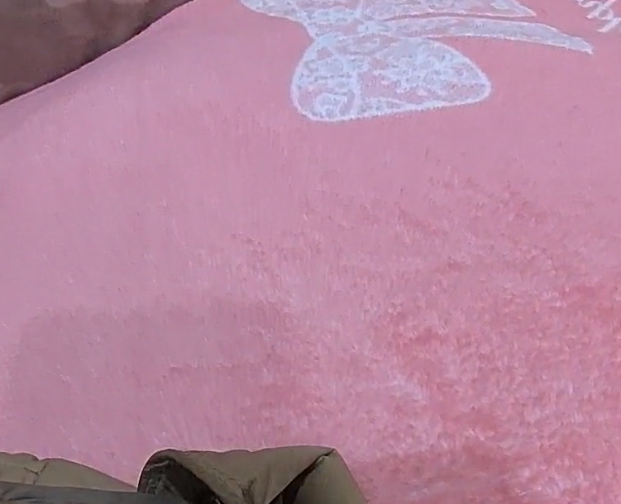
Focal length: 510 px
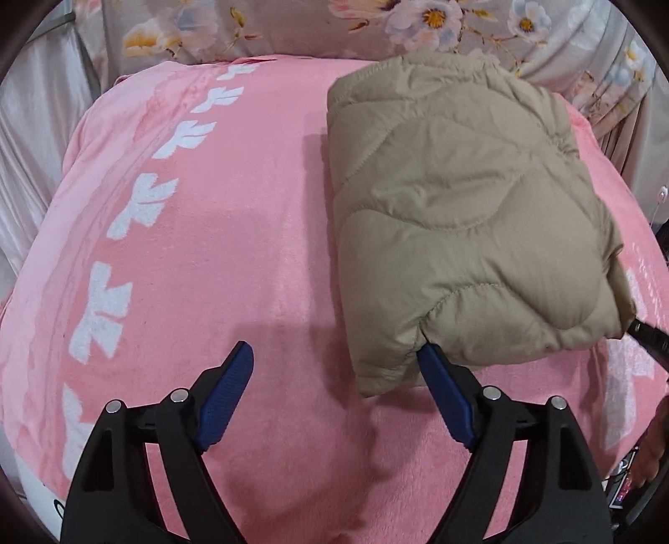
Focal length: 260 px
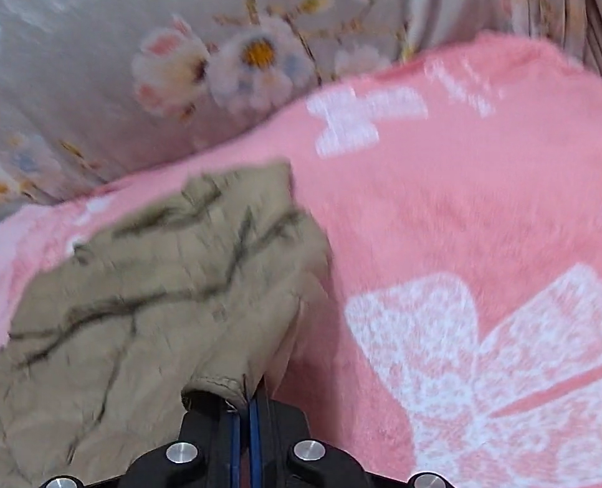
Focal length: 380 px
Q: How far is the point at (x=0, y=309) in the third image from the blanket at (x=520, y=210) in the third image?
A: 91.3 cm.
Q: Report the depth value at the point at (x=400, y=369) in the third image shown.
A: 27.5 cm.
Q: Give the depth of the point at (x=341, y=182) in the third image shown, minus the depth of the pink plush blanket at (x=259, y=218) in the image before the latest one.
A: 28.0 cm.
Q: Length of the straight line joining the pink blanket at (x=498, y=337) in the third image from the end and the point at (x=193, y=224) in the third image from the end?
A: 12.3 cm.
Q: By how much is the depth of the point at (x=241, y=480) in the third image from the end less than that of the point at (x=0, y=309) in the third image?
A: 52.1 cm.
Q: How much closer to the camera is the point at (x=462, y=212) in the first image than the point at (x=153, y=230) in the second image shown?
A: 5.1 cm.
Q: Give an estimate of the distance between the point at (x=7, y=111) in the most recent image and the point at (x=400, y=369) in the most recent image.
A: 91.2 cm.
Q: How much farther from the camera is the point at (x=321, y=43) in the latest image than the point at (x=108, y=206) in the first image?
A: 52.4 cm.
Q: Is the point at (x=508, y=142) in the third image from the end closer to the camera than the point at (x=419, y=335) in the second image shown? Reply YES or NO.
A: NO.
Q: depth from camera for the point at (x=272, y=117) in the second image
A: 34.5 cm.
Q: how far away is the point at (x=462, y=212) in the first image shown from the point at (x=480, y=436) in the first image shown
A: 8.9 cm.
